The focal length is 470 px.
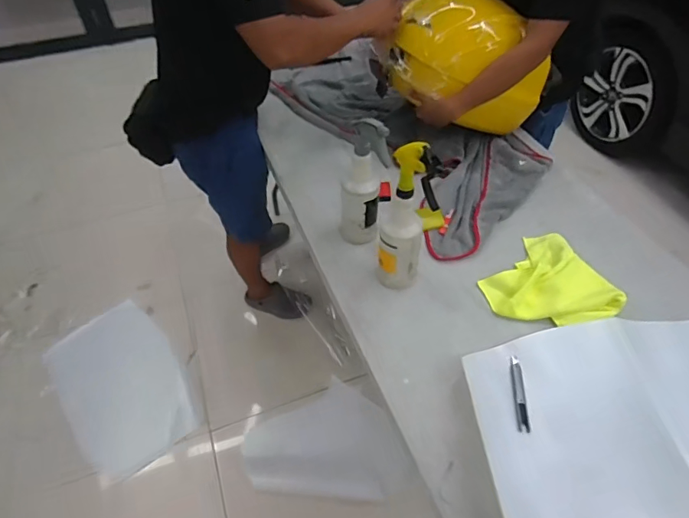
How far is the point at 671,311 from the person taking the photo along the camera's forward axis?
102.0 cm

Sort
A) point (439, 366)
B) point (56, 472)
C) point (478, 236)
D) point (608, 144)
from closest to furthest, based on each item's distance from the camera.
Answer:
point (439, 366), point (478, 236), point (56, 472), point (608, 144)

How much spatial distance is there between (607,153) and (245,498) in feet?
7.581

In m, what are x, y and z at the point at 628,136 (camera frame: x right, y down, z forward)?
(1.399, -0.602, 2.313)

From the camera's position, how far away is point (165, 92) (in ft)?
3.950

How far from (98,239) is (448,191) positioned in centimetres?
196.5

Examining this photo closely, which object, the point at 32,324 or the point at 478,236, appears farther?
the point at 32,324

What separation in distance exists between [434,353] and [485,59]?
717mm

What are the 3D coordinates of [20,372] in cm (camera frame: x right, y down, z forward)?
(-118.2, 41.2, 170.9)

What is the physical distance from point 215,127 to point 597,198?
1011 mm

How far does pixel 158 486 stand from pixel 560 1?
1.750 metres

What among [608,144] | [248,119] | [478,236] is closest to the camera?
[478,236]

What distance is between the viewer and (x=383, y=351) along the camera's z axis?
35.59 inches

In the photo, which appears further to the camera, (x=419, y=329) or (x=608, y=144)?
(x=608, y=144)

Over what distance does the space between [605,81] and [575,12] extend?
4.787 feet

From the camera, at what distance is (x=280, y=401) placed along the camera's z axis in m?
1.619

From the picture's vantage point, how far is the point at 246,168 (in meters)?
1.344

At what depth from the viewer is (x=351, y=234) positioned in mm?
1075

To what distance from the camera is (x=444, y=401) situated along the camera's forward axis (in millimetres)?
825

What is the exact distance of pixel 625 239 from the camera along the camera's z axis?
106.7 centimetres

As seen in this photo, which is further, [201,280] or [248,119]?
[201,280]

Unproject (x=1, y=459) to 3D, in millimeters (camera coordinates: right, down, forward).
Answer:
(-1123, 655, 1534)

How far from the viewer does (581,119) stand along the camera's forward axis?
2.500 m
